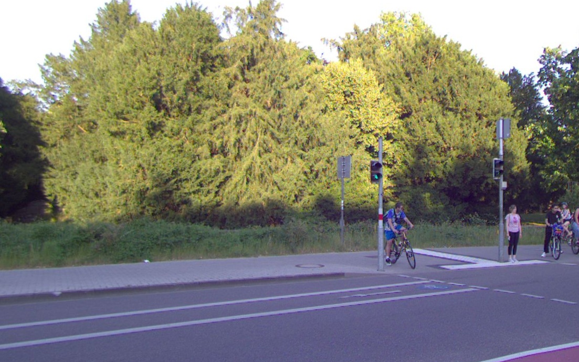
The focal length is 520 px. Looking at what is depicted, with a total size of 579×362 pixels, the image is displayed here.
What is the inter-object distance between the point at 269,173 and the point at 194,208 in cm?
543

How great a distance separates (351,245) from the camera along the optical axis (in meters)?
18.7

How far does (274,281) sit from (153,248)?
6.01 metres

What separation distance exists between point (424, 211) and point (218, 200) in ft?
49.2

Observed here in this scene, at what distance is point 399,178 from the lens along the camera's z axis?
3829 centimetres

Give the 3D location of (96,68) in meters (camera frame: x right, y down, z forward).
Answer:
(-13.69, -7.76, 39.44)

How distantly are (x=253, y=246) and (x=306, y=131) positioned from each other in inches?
721

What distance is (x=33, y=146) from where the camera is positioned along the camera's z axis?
157 feet

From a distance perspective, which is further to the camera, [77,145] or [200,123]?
[77,145]

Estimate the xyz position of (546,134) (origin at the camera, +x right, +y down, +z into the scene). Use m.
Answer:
(24.52, -4.26, 46.82)

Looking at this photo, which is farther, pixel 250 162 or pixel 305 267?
pixel 250 162

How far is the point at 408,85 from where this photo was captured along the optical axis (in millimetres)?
42916

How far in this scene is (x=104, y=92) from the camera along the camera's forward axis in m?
35.1

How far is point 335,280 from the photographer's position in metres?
11.3

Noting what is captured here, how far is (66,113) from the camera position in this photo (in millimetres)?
42402

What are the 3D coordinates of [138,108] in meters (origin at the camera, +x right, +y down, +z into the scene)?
(-9.24, -4.32, 33.78)

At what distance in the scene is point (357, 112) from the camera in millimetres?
37864

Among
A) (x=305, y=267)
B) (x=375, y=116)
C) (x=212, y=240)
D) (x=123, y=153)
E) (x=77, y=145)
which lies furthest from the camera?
(x=77, y=145)

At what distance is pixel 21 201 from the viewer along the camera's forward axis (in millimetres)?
69636

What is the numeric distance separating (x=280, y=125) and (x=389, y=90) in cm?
1132

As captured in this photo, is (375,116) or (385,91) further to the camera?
(385,91)

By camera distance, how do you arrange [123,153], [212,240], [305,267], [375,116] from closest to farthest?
[305,267], [212,240], [123,153], [375,116]

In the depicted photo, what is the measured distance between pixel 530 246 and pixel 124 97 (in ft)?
83.0
